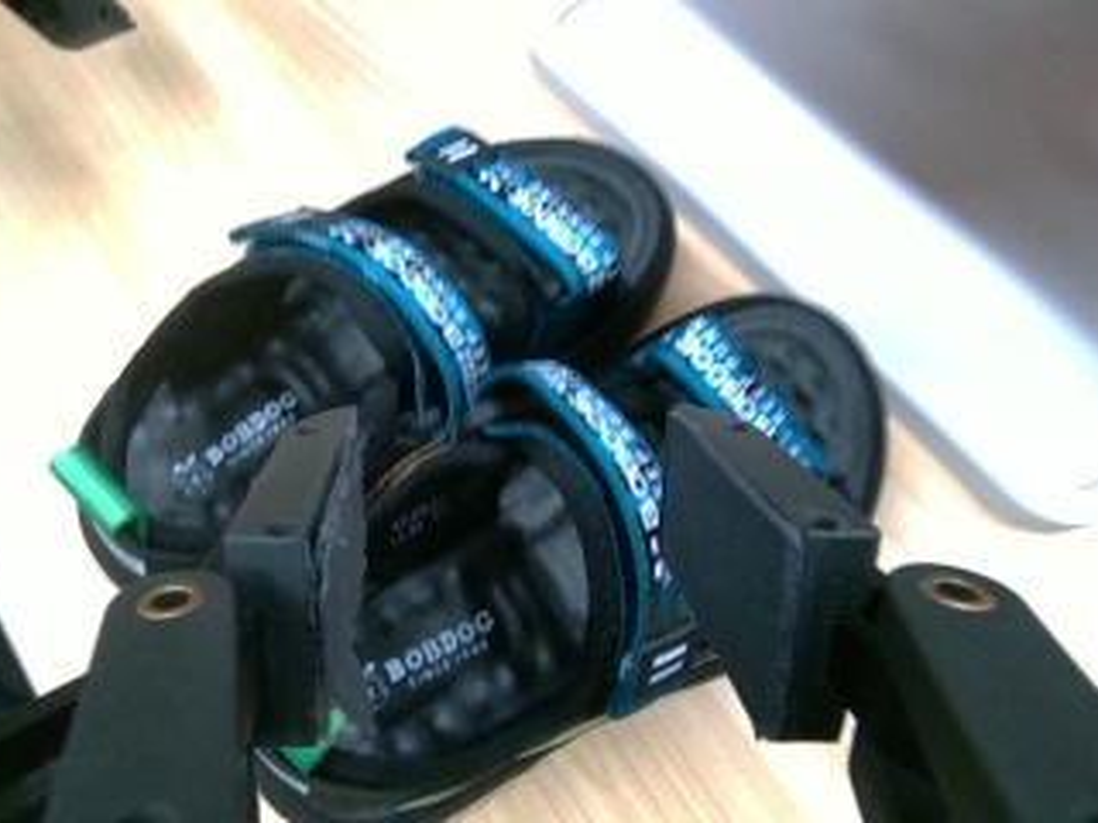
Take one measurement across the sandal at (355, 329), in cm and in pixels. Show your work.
Real size ≈ 5.9 cm
Endpoints: (296, 213), (414, 445)
Size in the image = √((414 - 296)² + (445 - 213)²) = 260 px
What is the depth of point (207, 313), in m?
0.189
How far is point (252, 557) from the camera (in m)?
0.071
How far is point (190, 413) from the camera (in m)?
0.208
